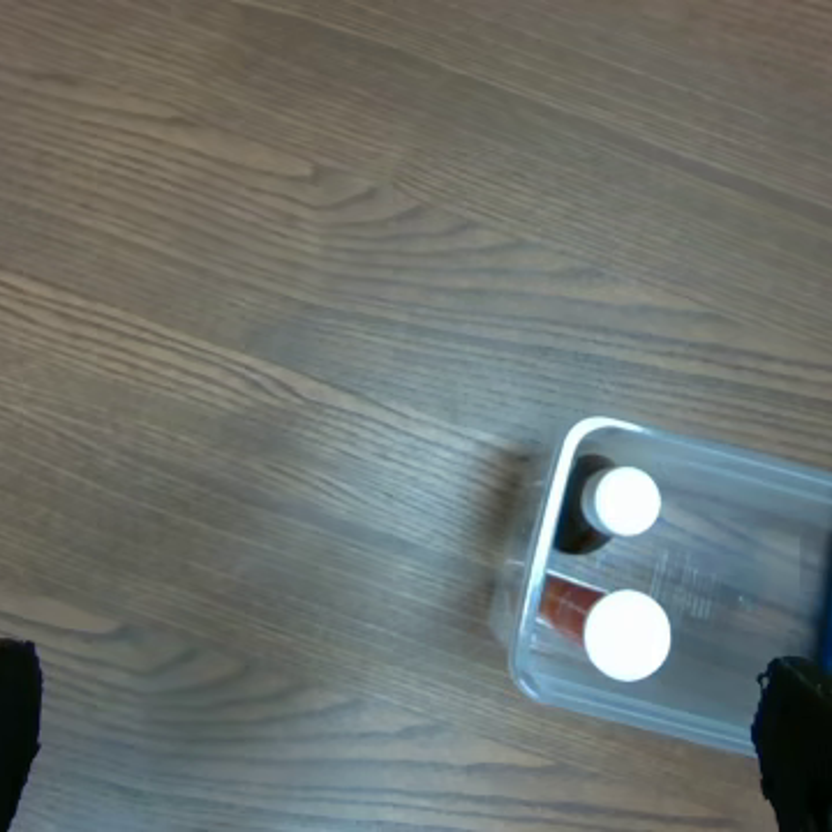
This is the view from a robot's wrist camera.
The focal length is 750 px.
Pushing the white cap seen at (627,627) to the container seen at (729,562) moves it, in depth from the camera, farther
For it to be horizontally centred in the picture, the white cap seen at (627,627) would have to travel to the left.
